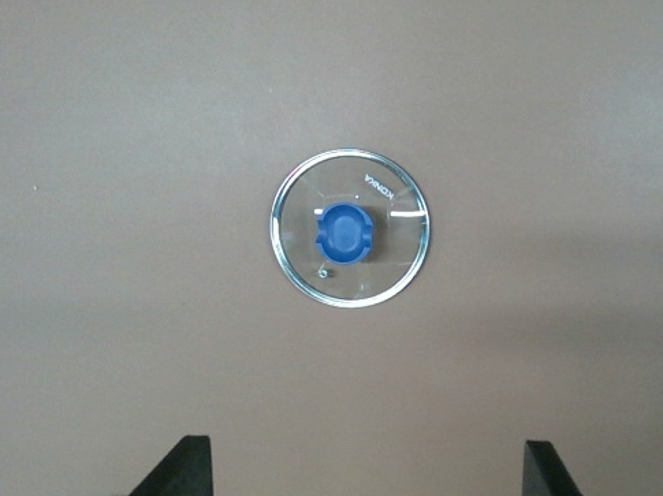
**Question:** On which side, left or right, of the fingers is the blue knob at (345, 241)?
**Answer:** Left

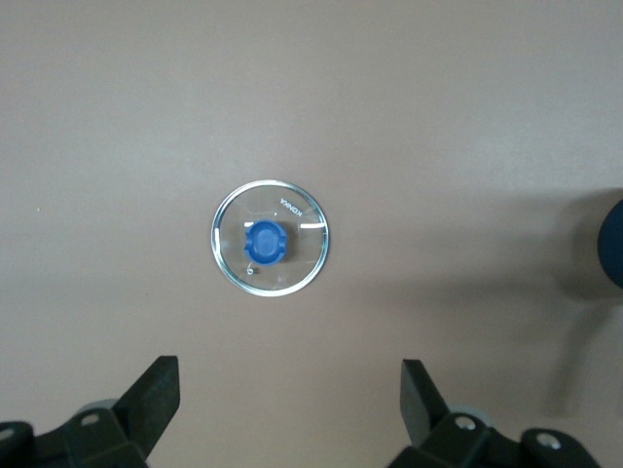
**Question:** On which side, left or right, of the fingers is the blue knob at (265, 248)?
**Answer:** Left

